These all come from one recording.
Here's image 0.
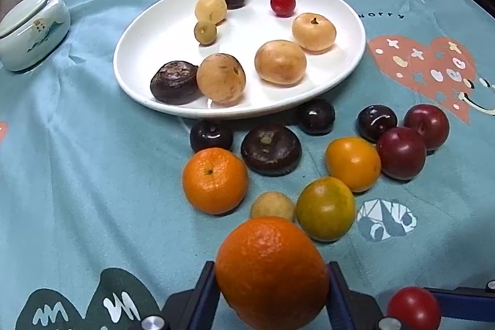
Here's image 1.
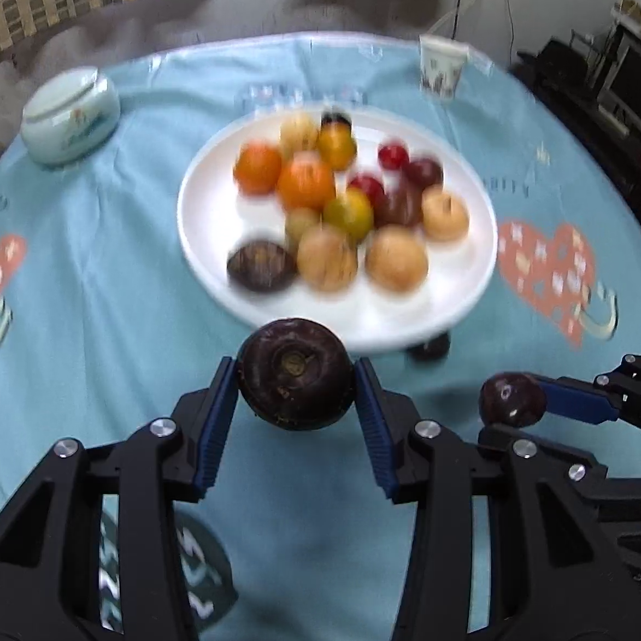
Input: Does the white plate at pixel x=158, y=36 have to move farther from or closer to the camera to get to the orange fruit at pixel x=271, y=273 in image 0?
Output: Closer
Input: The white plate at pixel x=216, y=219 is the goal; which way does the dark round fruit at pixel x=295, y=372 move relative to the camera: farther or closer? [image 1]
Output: Farther
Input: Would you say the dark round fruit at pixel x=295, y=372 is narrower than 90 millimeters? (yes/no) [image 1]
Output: Yes
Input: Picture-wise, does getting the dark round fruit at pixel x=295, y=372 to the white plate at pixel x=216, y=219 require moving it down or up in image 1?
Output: Up
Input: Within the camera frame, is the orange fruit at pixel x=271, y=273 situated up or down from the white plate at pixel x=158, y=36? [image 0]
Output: Down
